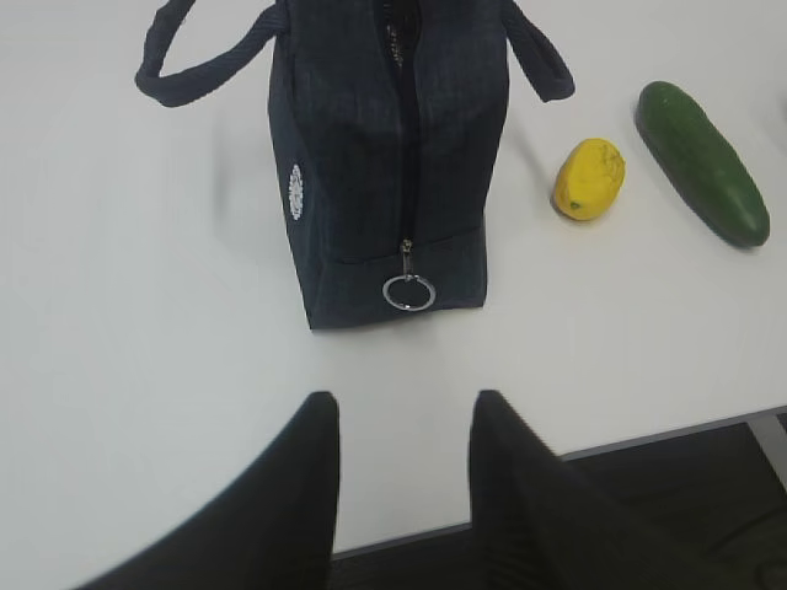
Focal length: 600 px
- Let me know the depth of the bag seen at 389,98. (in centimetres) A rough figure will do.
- 31 centimetres
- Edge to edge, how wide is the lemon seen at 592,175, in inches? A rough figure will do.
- 2 inches
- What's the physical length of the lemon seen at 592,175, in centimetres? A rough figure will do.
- 7 centimetres
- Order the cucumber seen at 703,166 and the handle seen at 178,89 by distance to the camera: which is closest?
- the handle
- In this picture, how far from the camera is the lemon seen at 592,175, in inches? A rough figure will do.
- 19 inches
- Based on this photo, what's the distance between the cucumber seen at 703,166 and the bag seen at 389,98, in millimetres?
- 323 millimetres
